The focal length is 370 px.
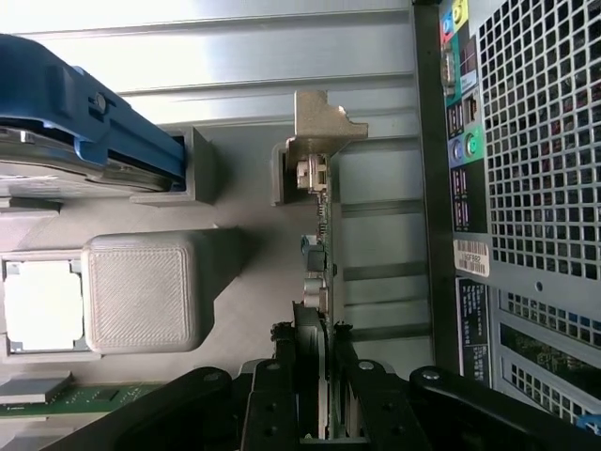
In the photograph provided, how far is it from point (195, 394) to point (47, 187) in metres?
0.117

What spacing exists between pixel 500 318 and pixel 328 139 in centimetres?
16.1

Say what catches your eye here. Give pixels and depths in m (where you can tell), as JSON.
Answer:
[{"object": "blue caddy", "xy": [94, 127], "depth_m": 0.098}, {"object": "gpu", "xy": [318, 247]}]

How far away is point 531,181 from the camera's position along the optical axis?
0.147 m

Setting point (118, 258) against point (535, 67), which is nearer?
point (118, 258)

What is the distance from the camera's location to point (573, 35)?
0.121 meters

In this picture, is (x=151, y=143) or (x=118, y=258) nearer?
(x=118, y=258)

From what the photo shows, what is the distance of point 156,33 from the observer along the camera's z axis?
9.01 inches

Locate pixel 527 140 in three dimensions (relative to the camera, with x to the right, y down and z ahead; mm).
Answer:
(92, -36, 147)

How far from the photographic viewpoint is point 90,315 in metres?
0.087

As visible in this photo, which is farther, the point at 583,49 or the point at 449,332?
the point at 449,332

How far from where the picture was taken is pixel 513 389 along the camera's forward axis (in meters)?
0.203

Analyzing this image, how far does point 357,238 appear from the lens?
234 mm

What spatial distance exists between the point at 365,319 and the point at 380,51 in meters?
0.170

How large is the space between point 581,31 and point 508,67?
3.9 cm

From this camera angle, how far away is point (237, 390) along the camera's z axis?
10.0cm

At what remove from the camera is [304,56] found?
0.230 metres

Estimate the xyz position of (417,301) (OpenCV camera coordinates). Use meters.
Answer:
(0.075, 0.045, 0.236)
